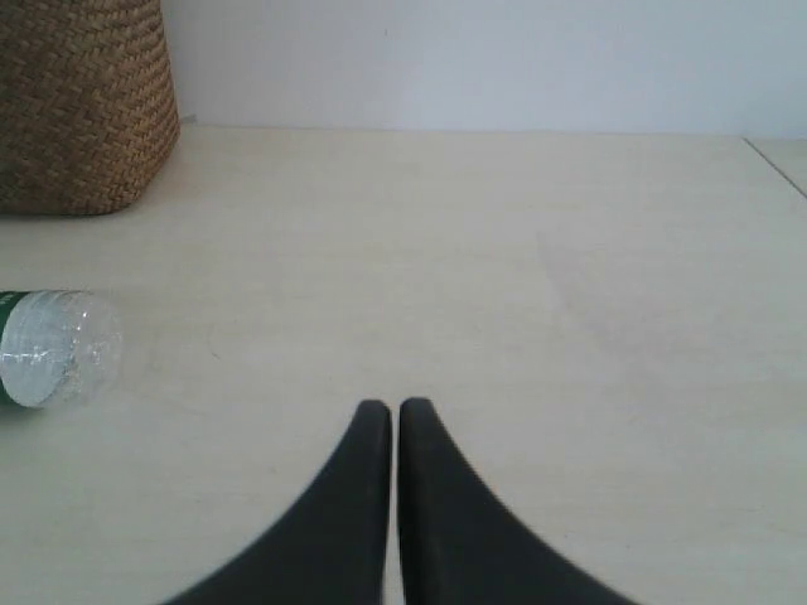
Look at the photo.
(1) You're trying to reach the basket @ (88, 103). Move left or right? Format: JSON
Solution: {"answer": "left"}
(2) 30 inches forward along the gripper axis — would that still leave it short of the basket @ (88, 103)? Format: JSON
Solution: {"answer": false}
